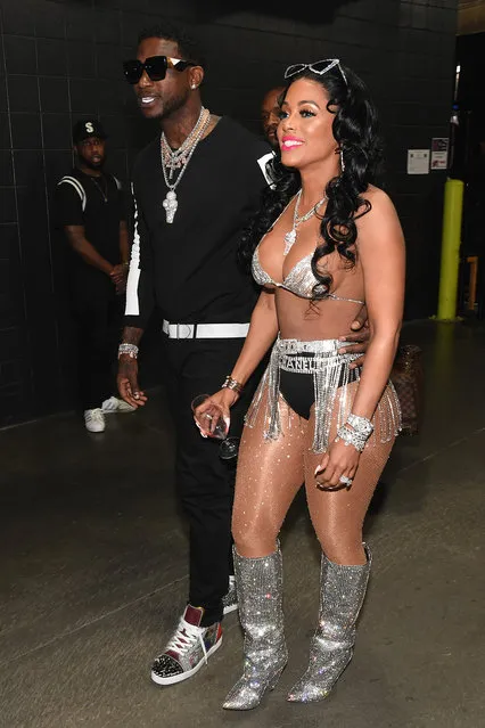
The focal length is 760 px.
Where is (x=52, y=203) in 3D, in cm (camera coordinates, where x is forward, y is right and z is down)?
(517, -128, -109)

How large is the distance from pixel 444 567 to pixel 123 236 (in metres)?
3.06

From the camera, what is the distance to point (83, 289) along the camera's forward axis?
5043mm

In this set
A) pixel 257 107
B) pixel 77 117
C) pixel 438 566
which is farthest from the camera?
pixel 257 107

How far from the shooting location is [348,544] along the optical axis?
2184mm

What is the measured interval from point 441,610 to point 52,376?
3363 millimetres

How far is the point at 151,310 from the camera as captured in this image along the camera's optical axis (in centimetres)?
271

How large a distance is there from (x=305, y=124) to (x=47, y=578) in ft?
7.27

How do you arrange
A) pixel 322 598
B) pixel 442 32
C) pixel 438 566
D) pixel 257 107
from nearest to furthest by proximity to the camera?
pixel 322 598 < pixel 438 566 < pixel 257 107 < pixel 442 32

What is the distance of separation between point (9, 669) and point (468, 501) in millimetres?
2371

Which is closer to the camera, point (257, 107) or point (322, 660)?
point (322, 660)

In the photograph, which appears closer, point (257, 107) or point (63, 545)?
point (63, 545)

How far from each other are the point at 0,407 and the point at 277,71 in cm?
358

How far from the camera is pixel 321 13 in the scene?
670cm

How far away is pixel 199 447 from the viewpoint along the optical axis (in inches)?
98.2

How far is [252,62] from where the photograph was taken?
245 inches

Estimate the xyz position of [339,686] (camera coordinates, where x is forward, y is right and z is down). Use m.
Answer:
(2.51, 0.32, 1.06)

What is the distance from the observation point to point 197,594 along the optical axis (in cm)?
262

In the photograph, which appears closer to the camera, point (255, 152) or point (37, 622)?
point (255, 152)

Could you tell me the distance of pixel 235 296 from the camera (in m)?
2.51

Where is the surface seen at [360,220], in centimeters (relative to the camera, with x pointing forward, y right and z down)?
(194, 30, -36)

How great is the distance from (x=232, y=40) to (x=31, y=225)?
232 centimetres

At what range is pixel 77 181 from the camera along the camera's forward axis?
4887 millimetres
